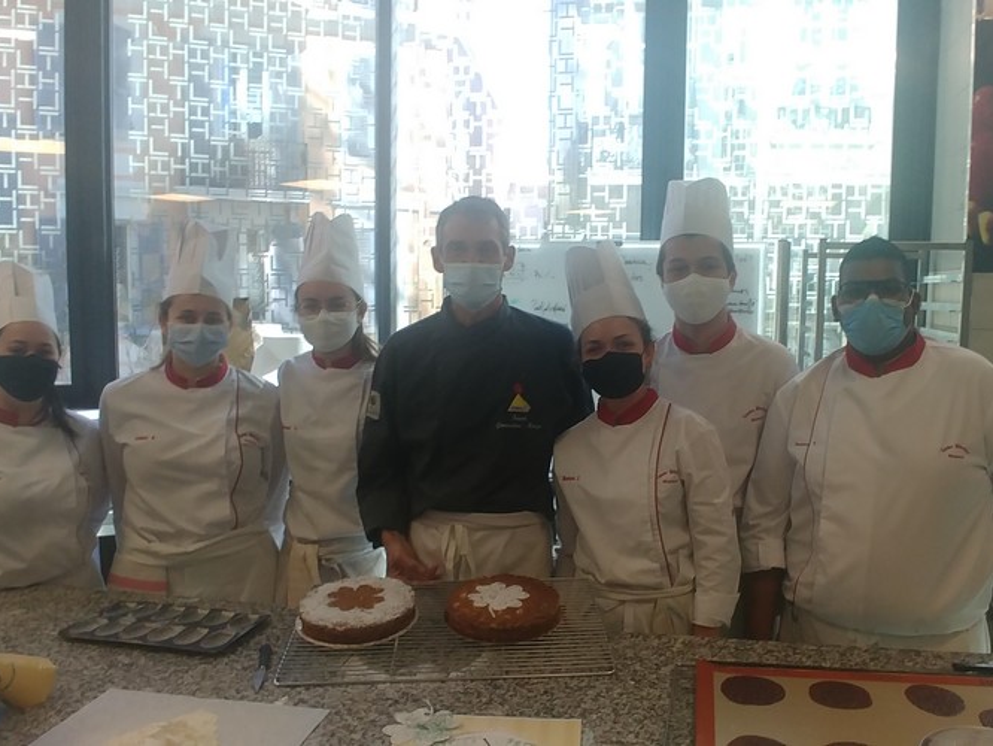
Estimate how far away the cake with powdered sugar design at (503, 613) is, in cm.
146.9
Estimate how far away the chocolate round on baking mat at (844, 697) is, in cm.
124.8
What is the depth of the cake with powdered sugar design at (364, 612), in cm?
146.9
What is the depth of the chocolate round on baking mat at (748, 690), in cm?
126.3
